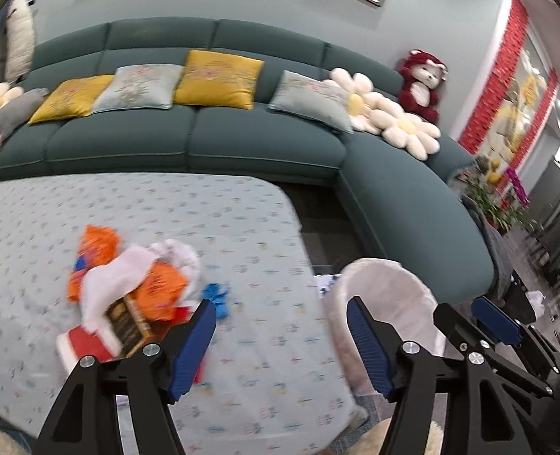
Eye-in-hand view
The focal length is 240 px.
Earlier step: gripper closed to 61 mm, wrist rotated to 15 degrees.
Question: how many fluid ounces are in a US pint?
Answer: There are 16 US fluid ounces in a US pint.

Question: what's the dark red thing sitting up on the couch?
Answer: a stuffed toy

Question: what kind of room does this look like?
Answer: a living room

Question: ok so pixel (221,252) and the small blue scrap at (216,296), which one is further away from the camera in this shot
Reply in plain English.
Answer: Of the two, pixel (221,252) and the small blue scrap at (216,296), the farther is pixel (221,252).

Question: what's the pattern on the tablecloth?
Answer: It has small scattered floral-looking prints on a pale background.

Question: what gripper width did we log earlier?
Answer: 61 mm

